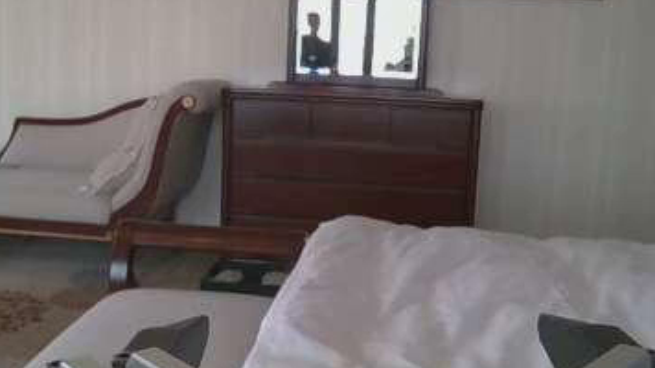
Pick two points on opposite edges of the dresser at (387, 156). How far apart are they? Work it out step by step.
True span ≈ 111.9 cm
Opposite edges: (225, 156), (477, 156)
Span in pixels = 477 − 225 = 252 px
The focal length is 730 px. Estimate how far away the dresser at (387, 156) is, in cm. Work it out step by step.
Depth = focal length × true span ÷ span in pixels = 730 × 111.9 ÷ 252 = 324.2 cm
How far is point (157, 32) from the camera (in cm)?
366.6
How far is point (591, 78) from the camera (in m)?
3.606
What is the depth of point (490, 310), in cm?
117.0
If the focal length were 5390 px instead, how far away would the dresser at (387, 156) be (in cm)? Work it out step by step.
Depth = focal length × true span ÷ span in pixels = 5390 × 111.9 ÷ 252 = 2393.4 cm
